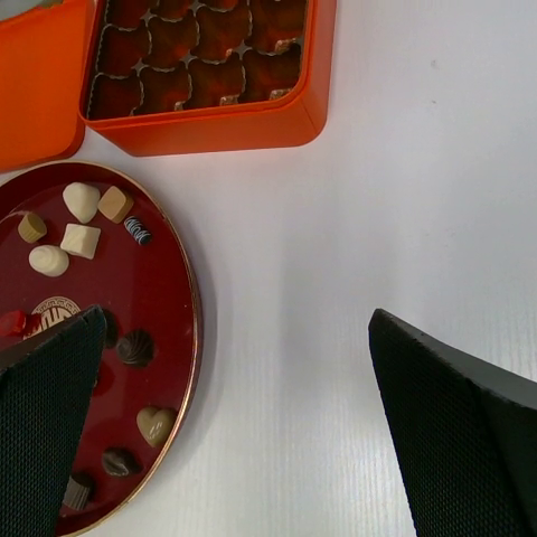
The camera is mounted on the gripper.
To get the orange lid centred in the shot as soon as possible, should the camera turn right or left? left
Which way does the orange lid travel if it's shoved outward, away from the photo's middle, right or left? left
